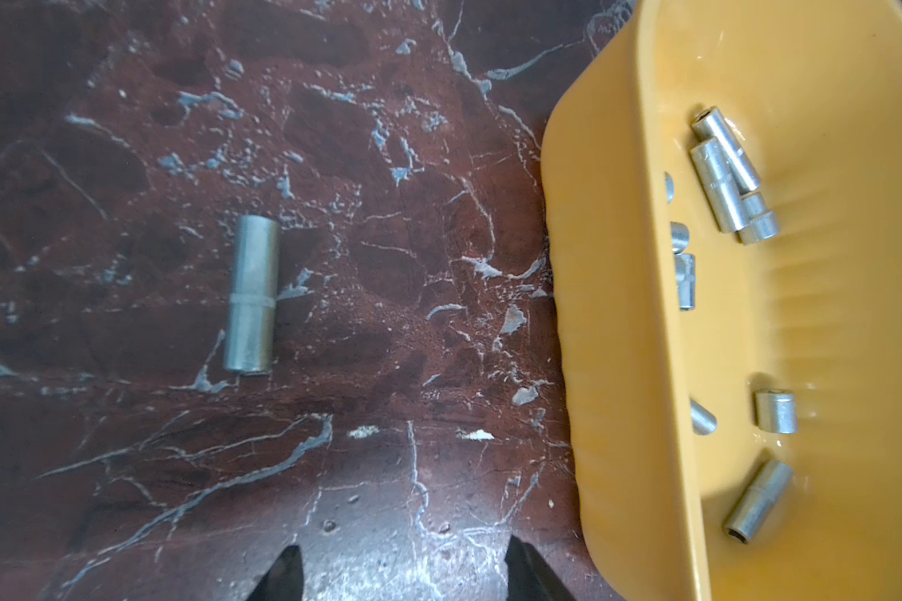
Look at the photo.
range to the thin socket at pixel (769, 482) from gripper tips	0.22 m.
required lateral move for the slim socket at pixel (712, 127)	Right.
forward reach from the jaw tips to the slim socket at pixel (712, 127)	0.16 m.
Wrist image vertical direction from the gripper axis for the slim socket at pixel (712, 127)	Up.
